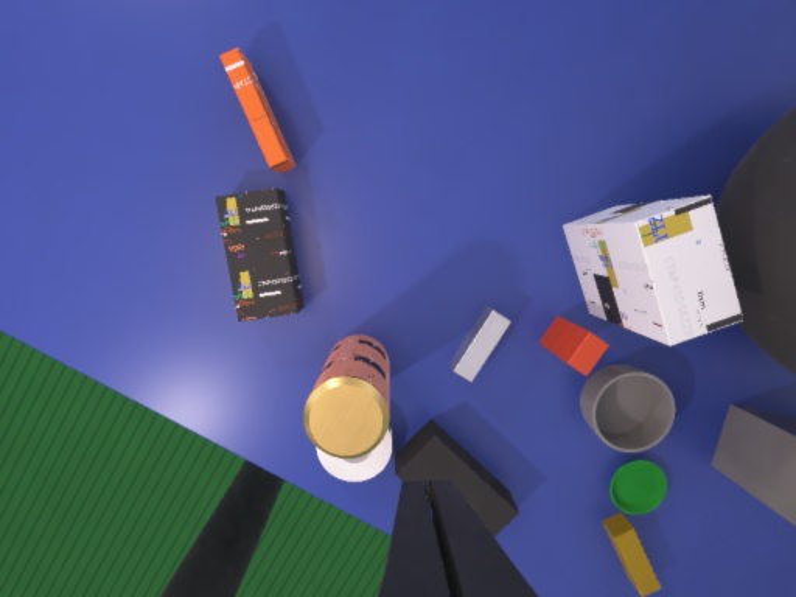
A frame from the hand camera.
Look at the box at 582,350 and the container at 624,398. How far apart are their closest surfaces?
0.037 m

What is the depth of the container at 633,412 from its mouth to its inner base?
0.029 m

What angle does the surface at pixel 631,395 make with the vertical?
90°

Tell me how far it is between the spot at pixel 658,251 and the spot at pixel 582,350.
0.095 m

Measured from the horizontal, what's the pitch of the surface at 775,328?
85°

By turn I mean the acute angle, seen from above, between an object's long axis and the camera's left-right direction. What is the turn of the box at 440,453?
44°

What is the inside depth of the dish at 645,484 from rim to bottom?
0.007 m

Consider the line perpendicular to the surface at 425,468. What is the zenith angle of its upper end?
0°

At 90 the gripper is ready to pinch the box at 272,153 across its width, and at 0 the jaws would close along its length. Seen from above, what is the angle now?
68°

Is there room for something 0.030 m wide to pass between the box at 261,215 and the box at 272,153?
no

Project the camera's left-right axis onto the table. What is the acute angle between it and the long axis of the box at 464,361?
58°

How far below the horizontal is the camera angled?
82°

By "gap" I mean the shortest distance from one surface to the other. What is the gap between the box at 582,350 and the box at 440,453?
0.115 m

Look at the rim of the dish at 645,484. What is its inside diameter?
0.048 m

